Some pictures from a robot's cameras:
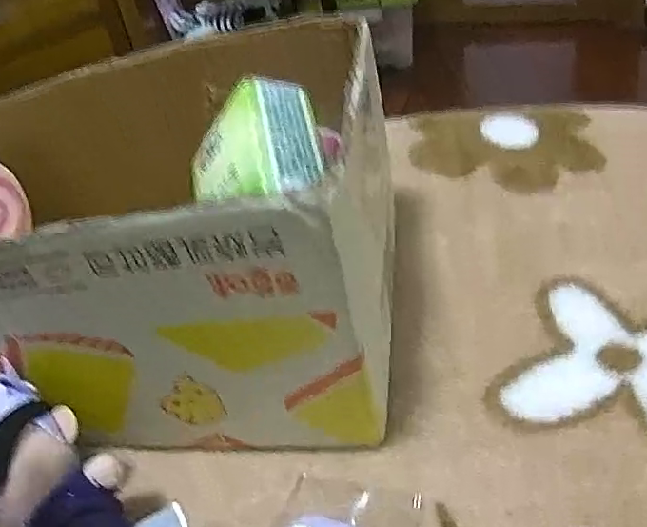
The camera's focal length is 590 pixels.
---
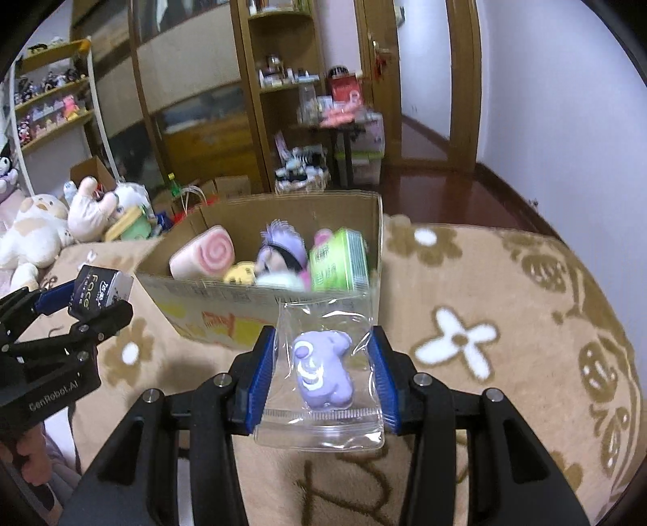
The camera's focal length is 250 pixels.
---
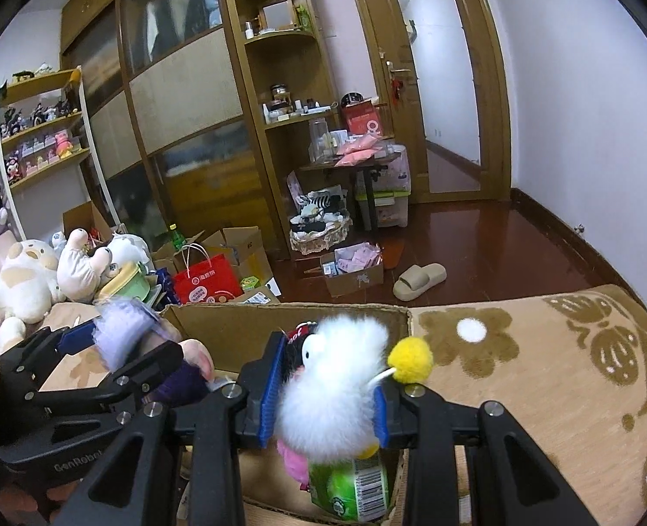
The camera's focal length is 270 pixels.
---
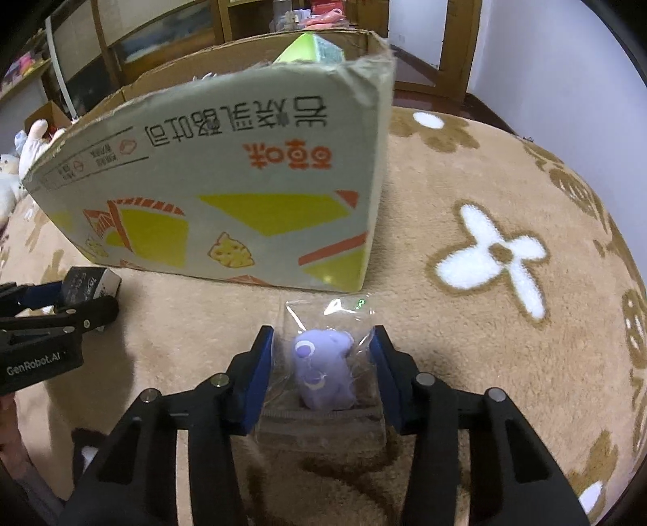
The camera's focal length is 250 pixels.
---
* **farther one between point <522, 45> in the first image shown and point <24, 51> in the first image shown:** point <522, 45> in the first image shown
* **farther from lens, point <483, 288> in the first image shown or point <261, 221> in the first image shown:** point <483, 288> in the first image shown
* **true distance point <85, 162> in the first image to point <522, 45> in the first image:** 1688 mm
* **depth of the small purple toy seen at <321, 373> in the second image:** 100 mm
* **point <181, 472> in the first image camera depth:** 211 mm
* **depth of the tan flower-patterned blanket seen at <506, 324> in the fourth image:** 111 mm
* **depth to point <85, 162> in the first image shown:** 298 mm
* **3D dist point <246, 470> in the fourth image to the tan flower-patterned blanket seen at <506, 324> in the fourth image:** 157 mm
